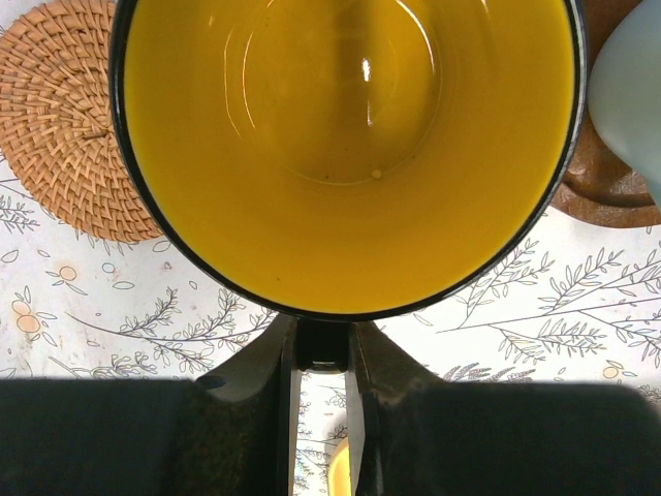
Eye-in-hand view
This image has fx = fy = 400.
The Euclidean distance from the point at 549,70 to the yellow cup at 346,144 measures 78 millimetres.
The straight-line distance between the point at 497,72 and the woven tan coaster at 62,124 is 171 millimetres.
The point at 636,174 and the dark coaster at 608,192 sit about 13 millimetres from each other.
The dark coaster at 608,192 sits 163 millimetres from the camera.
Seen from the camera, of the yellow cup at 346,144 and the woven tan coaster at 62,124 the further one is the woven tan coaster.
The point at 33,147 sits 173 millimetres from the camera.
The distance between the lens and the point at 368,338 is 100 millimetres.
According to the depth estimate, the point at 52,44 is 158 millimetres from the camera.
